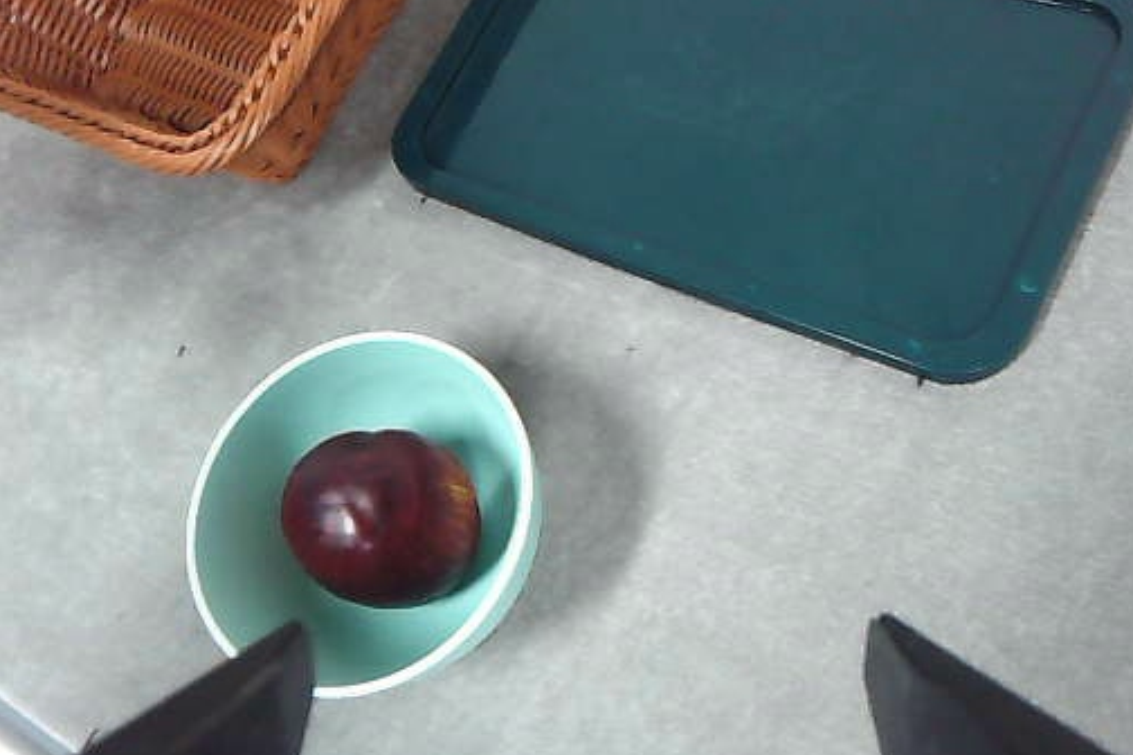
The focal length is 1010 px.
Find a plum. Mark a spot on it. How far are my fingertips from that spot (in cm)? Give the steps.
Where the fingertips would meet: at (596, 651), depth ≈ 12.3 cm
Plum: at (381, 515), depth ≈ 31.7 cm
Ahead = object depth − fingertip depth = 31.7 − 12.3 = 19.4 cm
Right of the fingertips ≈ -6.6 cm
Down from the fingertips ≈ 0.4 cm
Distance = √(ahead² + right² + down²) = √(19.4² + (-6.6)² + 0.4²) = 20.5 cm
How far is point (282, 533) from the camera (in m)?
0.33
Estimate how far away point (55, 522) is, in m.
0.42
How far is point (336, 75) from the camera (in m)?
0.44
